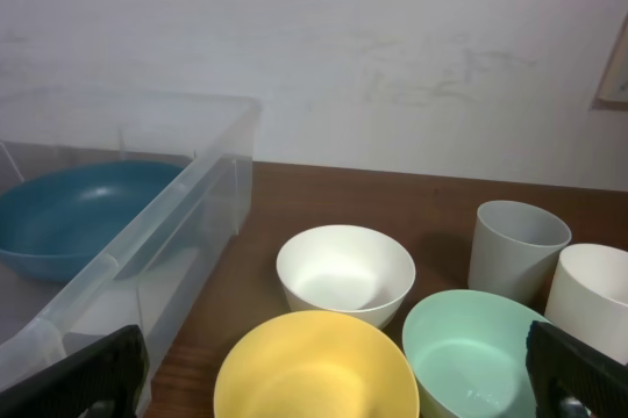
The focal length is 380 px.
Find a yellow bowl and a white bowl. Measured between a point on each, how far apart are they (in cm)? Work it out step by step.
Yellow bowl: at (314, 366), depth ≈ 27.9 cm
White bowl: at (345, 267), depth ≈ 38.0 cm
Difference across the image ≈ 6.4 cm
Depth difference = 38.0 - 27.9 = 10.1 cm
Total distance = √(difference across the image² + depth difference²) = √(6.4² + 10.1²) = 12.0 cm
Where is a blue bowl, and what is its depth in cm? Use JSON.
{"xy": [45, 226], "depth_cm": 39.6}
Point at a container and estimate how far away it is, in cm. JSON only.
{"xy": [41, 131], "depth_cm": 44.1}
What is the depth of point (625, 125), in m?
0.547
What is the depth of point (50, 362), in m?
0.143
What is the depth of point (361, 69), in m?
0.547
